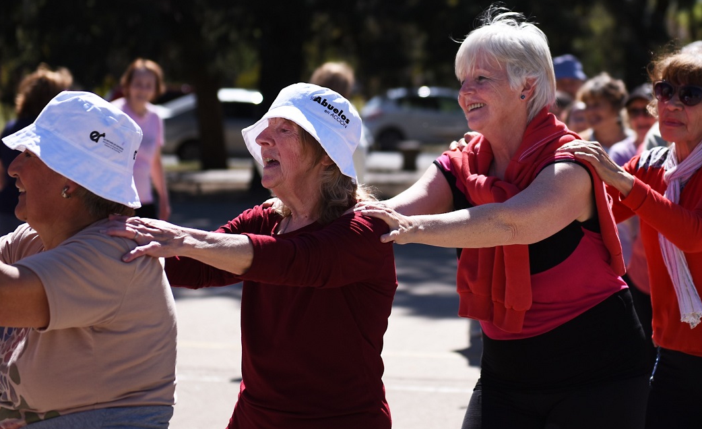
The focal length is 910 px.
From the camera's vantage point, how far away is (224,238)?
225 centimetres

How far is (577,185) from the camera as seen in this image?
2.70 meters

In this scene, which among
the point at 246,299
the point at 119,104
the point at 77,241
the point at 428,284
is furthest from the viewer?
the point at 428,284

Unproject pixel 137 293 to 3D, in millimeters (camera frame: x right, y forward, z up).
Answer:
(-541, 2317, -201)

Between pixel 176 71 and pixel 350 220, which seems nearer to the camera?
pixel 350 220

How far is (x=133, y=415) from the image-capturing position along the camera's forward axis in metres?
2.35

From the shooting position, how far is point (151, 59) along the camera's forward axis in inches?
585

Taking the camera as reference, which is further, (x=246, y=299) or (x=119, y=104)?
(x=119, y=104)

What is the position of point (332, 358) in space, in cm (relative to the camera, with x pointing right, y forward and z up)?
(-5, 257, -41)

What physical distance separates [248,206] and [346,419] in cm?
1256

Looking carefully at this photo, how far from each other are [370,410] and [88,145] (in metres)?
1.08

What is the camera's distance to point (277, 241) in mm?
2314

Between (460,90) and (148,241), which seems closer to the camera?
(148,241)

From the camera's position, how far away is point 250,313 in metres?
2.71

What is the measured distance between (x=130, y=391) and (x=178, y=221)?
429 inches

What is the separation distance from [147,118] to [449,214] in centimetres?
526

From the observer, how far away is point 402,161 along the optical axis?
2299 cm

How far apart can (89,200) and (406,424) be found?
124 inches

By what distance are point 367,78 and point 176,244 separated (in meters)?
17.0

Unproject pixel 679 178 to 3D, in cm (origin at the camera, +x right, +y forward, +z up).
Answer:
(120, 330, 13)

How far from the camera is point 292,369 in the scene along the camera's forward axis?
258cm

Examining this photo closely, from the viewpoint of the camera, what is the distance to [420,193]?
9.99 feet

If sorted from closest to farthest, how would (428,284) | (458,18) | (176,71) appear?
(428,284) < (458,18) < (176,71)
